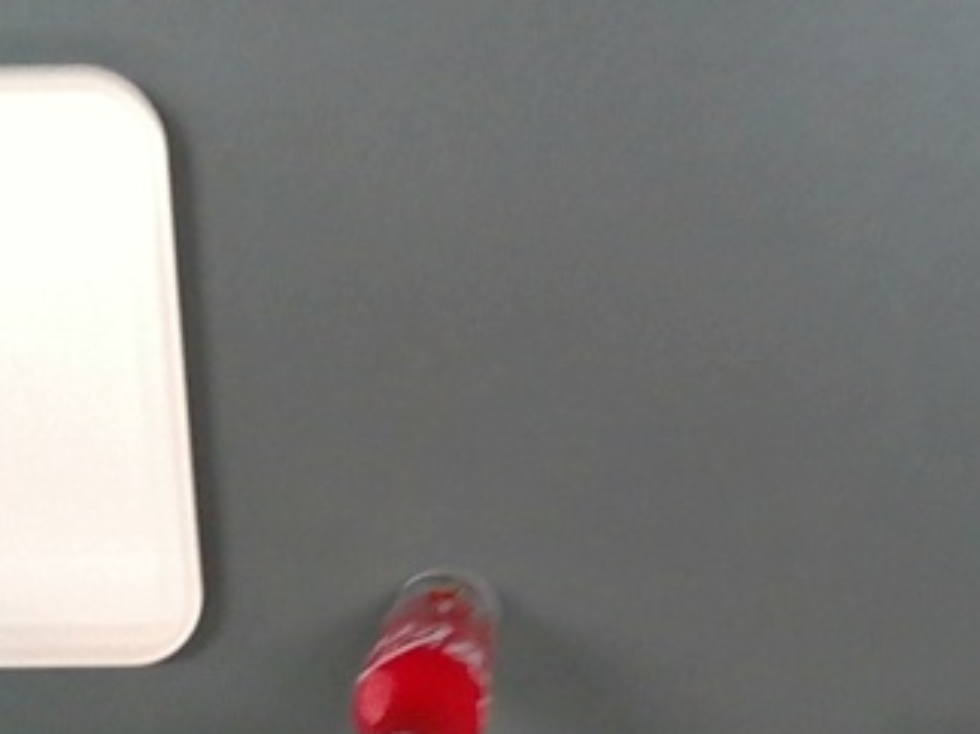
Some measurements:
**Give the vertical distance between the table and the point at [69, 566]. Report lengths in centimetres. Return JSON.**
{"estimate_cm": 0.0}

